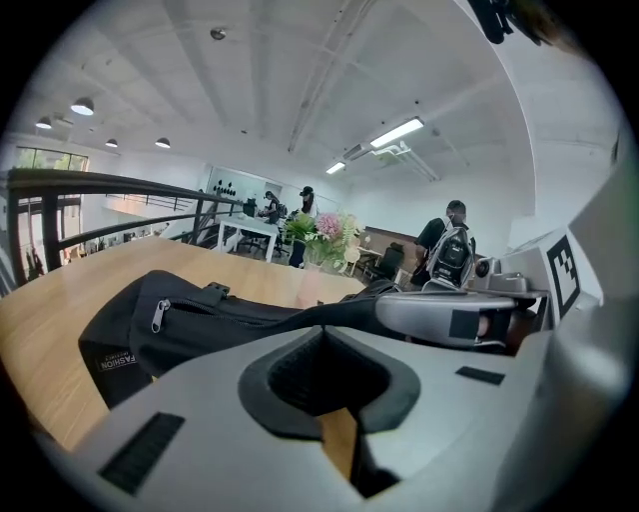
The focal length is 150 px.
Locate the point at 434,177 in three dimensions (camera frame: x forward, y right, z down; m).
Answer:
(2.474, 2.374, -1.591)

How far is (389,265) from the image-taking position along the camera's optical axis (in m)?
3.254

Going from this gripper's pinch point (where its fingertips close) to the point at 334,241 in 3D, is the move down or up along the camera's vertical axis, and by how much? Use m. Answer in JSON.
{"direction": "up", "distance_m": 0.085}

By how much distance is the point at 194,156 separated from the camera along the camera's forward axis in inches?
144.72

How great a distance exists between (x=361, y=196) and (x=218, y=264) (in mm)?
5141

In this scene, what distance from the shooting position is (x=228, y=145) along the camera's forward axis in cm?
407.2

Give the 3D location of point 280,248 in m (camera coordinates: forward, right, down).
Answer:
(3.585, -0.977, -0.138)

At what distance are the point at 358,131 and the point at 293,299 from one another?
3983 millimetres

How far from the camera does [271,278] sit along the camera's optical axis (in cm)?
56.9

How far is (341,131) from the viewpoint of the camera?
10.161ft

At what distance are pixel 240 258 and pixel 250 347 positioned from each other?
675mm

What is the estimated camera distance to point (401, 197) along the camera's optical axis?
338.0 cm

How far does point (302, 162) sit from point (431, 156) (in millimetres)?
4290

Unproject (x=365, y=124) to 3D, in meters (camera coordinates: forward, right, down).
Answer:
(2.559, 0.979, -2.779)

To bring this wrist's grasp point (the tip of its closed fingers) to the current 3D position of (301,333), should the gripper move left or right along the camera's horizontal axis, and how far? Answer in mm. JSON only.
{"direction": "left", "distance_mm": 21}

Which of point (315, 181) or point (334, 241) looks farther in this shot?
point (315, 181)

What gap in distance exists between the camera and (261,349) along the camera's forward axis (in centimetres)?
7.1

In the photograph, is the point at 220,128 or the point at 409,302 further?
the point at 220,128

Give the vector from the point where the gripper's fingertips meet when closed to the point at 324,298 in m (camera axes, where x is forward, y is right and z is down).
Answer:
(0.433, 0.010, 0.111)

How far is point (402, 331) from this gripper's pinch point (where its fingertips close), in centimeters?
5.3

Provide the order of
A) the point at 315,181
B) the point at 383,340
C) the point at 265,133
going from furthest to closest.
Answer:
1. the point at 315,181
2. the point at 265,133
3. the point at 383,340

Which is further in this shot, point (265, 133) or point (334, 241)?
point (265, 133)

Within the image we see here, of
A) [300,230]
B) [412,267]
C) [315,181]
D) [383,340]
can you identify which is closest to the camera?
[383,340]

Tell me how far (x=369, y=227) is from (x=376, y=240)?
52.8 cm

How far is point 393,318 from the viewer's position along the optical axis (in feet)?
0.311

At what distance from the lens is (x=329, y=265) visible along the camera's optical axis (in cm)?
40.5

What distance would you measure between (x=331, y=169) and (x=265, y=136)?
8.507 feet
